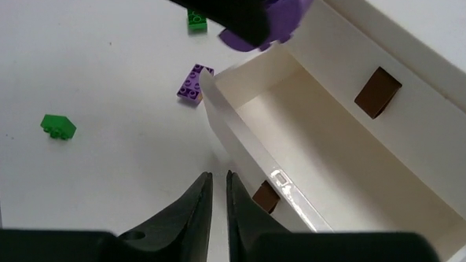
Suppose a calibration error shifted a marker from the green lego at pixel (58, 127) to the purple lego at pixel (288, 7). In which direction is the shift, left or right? Right.
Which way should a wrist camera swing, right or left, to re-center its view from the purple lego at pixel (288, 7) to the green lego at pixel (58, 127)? Left.
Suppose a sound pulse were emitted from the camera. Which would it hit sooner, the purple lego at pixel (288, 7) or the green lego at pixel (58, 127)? The purple lego.
